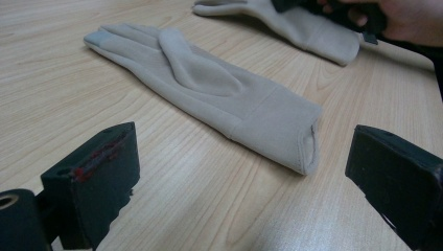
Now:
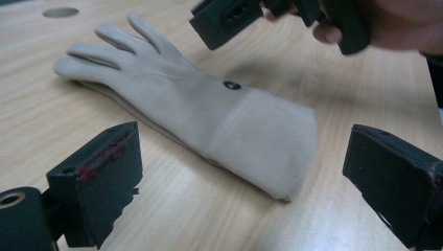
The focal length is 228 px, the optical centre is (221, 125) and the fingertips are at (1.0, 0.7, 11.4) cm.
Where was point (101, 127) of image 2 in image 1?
[118, 97]
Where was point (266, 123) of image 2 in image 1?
[281, 115]
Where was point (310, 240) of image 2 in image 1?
[322, 218]
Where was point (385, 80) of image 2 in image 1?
[394, 83]
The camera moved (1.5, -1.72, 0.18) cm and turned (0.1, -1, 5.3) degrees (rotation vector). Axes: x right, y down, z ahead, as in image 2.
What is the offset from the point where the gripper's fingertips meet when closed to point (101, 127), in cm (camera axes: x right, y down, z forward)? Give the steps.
Match in image 1: (118, 97)
Lens distortion: small
Corrected for the turn = (118, 97) rotated by (-0.1, 1, -5.3) degrees = (121, 107)
Shift in x = 121 − 101 = 20 px
Pixels from centre = 121 − 221 = -100 px
Depth = (focal length × move right − pixels from centre × move ahead) ÷ shift = (228 × 1.5 − (-100) × 0.18) ÷ 20 = (342 − (-18)) ÷ 20 = 360 ÷ 20 = 18.0 cm
Right of the camera = (x − centre x) × depth ÷ focal length = (101 − 221) × 18.0 ÷ 228 = -9.5 cm
Down from the camera = (y − centre y) × depth ÷ focal length = (127 − 125) × 18.0 ÷ 228 = 0.2 cm
Offset = (right, down, depth) − fingertips = (-9.5, 0.2, 18.0) − (1.0, 0.7, 11.4) = (-10.5, -0.5, 6.6) cm
Between the fingers? no
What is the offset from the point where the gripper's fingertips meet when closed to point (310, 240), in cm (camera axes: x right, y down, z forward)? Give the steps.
Match in image 1: (322, 218)
Lens distortion: small
Corrected for the turn = (322, 218) rotated by (-0.1, 1, -5.3) degrees = (335, 209)
Shift in y = 209 − 240 = -31 px
Pixels from centre = 209 − 125 = 84 px
Depth = (focal length × move down − pixels from centre × move ahead) ÷ shift = (228 × (-1.72) − 84 × 0.18) ÷ (-31) = (-392.16 − 15.12) ÷ (-31) = -407.28 ÷ (-31) = 13.1 cm
Right of the camera = (x − centre x) × depth ÷ focal length = (310 − 221) × 13.1 ÷ 228 = 5.1 cm
Down from the camera = (y − centre y) × depth ÷ focal length = (240 − 125) × 13.1 ÷ 228 = 6.6 cm
Offset = (right, down, depth) − fingertips = (5.1, 6.6, 13.1) − (1.0, 0.7, 11.4) = (4.1, 5.9, 1.7) cm
Between the fingers? no
